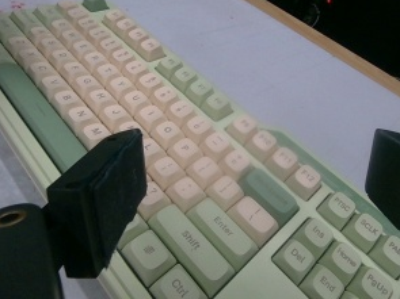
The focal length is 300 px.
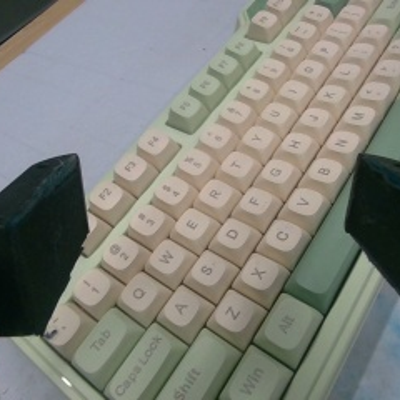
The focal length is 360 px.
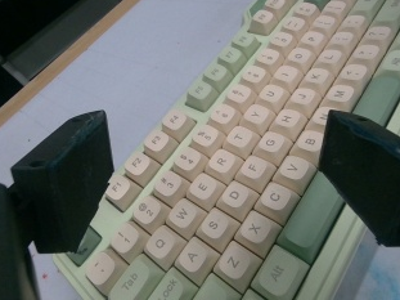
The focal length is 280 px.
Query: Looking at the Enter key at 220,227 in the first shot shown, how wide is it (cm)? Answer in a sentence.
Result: I'd put it at 1.6 cm.
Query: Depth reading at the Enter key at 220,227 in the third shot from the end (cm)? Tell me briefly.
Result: Maybe 15.9 cm.
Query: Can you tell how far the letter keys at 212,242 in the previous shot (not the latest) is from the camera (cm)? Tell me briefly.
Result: 15.9 cm, roughly.
